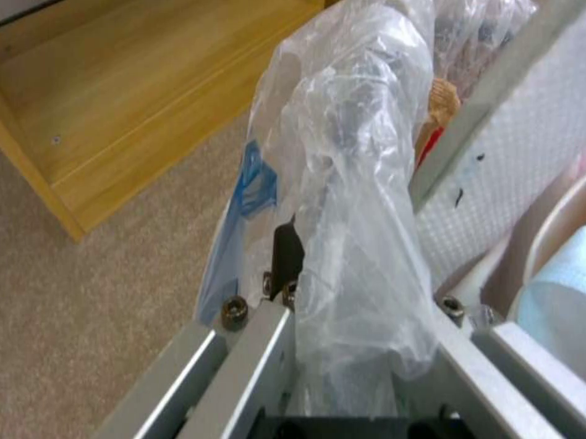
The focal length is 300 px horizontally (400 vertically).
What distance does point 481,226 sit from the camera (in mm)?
137

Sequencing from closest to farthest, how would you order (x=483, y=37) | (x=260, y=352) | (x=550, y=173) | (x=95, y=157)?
(x=260, y=352) < (x=550, y=173) < (x=483, y=37) < (x=95, y=157)

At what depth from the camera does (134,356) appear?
39.8 centimetres

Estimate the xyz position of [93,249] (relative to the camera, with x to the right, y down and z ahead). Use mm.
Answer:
(-311, 35, 469)

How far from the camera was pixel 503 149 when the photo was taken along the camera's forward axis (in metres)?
0.114

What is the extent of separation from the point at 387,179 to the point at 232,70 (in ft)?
1.713

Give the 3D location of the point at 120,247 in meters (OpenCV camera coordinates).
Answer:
(-0.270, 0.033, 0.472)

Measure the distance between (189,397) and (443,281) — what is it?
0.122 metres

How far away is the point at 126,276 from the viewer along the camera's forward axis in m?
0.450

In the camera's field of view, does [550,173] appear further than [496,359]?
Yes

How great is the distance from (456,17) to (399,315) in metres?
0.137

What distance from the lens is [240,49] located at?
22.31 inches

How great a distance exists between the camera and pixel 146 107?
491mm

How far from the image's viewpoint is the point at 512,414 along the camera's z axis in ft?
0.197

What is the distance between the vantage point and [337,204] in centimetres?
8.8

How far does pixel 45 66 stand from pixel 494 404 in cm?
70.9

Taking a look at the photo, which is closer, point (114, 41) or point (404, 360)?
point (404, 360)

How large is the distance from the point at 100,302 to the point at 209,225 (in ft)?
0.575

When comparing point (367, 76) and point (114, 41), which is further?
point (114, 41)

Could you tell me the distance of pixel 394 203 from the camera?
87mm

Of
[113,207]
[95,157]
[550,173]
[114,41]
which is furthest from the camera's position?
[114,41]

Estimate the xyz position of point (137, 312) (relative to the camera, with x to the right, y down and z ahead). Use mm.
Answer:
(-220, 98, 426)
